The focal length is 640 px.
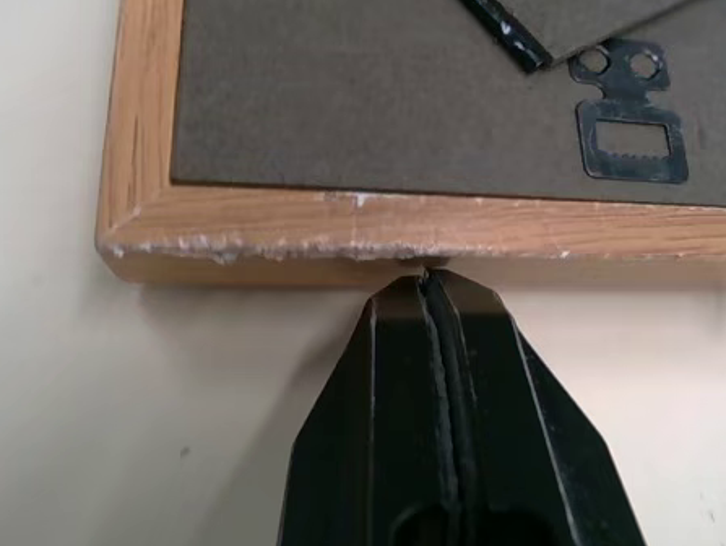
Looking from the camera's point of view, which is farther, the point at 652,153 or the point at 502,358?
the point at 652,153

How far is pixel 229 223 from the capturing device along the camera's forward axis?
0.084 m

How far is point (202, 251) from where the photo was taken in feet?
0.273

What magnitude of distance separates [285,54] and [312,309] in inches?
1.57

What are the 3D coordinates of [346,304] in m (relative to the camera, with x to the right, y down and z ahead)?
(-0.003, 0.005, 0.103)

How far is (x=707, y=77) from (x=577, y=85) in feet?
0.092

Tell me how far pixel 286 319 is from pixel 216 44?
0.044m

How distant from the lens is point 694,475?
112 mm

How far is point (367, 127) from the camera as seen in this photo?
0.094 m

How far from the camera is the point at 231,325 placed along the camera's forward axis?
0.347 feet

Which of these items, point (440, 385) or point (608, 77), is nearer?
point (440, 385)

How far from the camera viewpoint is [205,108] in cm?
8.9

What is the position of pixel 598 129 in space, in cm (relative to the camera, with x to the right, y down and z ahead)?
(3.9, -2.4, 10.3)

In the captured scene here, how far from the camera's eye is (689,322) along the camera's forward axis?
0.123 m

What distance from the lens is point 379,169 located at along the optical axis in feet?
0.302

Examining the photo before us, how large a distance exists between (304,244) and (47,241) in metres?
0.047

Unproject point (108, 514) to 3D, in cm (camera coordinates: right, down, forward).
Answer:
(-3.6, 3.4, 9.5)

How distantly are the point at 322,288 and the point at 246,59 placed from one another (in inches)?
1.46

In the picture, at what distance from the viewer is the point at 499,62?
0.103 m

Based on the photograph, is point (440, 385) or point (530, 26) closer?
point (440, 385)

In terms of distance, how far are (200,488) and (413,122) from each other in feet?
0.207
